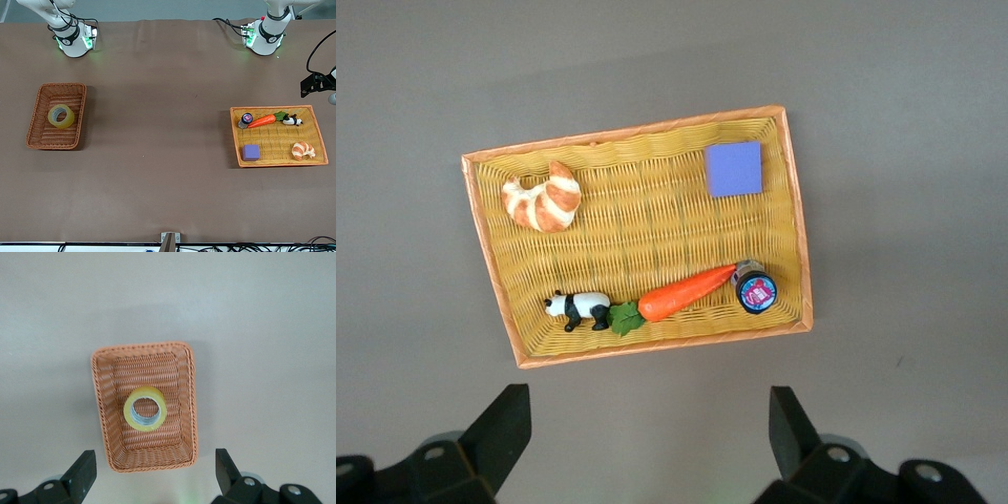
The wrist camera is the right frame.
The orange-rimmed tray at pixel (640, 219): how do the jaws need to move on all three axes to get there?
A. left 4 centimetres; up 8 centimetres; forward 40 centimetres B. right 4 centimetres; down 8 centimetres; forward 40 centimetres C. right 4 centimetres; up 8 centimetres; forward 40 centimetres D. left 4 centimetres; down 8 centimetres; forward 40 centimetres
A
